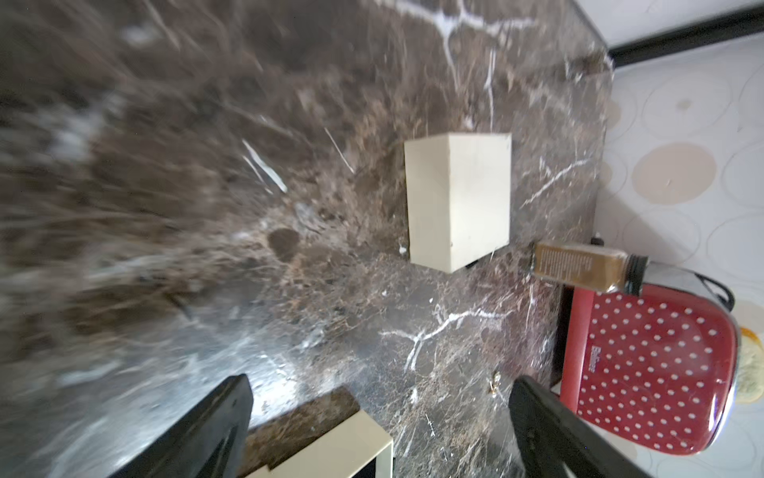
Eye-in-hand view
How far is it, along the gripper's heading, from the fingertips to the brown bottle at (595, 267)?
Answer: 18.9 centimeters or so.
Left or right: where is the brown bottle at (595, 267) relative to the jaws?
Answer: The answer is right.
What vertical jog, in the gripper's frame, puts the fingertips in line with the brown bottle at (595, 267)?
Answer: Shift 7.3 centimeters down.
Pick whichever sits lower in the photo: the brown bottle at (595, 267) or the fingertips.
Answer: In the photo, the fingertips appear lower than the brown bottle at (595, 267).
